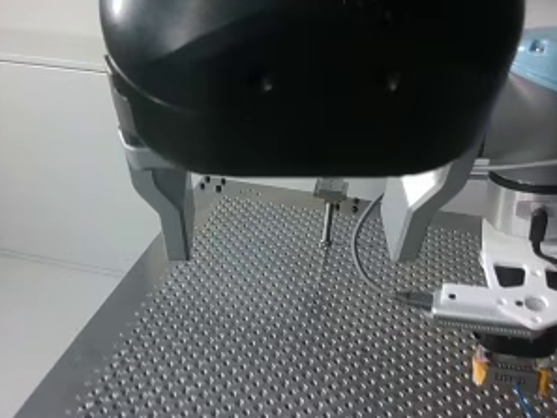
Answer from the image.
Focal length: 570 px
Question: Compute the depth of the point at x=85, y=105 in camera coordinates. No need to be exact. Say it as you would aloud.
Answer: one hundred fifty-eight centimetres

Question: What distance separates the point at x=520, y=278 from the camera? No need to be exact. Say it as you would aloud.
Answer: forty-four centimetres

Question: What's the extra depth of the point at x=38, y=25 beyond the point at x=102, y=342? No need to be exact. Say it as you would aloud.
Answer: one hundred seven centimetres

Question: Find the depth of the point at x=45, y=38. No need to be exact. Say it as you would aloud.
Answer: one hundred seventy-one centimetres

Question: Does the point at x=100, y=143 sit beyond the 95 centimetres mark from the camera? Return a boolean.
Answer: true

